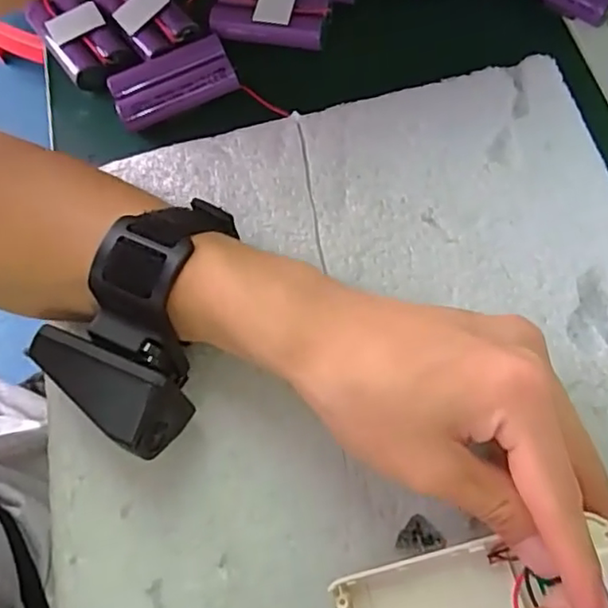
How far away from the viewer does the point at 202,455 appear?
27.2 centimetres

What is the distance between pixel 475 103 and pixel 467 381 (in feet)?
0.568

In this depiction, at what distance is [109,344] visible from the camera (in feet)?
0.818

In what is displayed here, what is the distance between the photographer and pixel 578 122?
0.969 ft

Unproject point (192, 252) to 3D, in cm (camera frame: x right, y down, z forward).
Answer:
(-4.3, -2.0, 23.8)

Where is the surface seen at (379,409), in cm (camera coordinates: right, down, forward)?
(2.5, 3.5, 20.6)

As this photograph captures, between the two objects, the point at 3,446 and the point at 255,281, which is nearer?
the point at 255,281

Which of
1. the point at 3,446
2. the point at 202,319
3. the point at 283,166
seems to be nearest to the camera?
the point at 202,319

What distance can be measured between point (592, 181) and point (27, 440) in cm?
36.9

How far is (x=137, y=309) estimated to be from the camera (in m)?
0.245

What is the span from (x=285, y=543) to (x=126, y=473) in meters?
0.074

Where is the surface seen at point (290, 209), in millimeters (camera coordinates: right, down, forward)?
(-6, -47, 298)

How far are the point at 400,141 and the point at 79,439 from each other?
20.7 cm

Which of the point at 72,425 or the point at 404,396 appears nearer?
the point at 404,396

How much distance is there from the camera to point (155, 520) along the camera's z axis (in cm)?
26.6

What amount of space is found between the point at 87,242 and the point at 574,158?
0.763 ft

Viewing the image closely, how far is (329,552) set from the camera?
256 mm

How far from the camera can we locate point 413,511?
25.8cm

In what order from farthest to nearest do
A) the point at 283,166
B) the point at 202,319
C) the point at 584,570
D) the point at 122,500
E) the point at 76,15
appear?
the point at 76,15
the point at 283,166
the point at 122,500
the point at 202,319
the point at 584,570

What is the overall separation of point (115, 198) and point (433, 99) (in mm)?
169

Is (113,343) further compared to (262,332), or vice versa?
(113,343)

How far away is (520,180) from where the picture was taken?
0.953ft

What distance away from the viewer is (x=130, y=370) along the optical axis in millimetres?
242
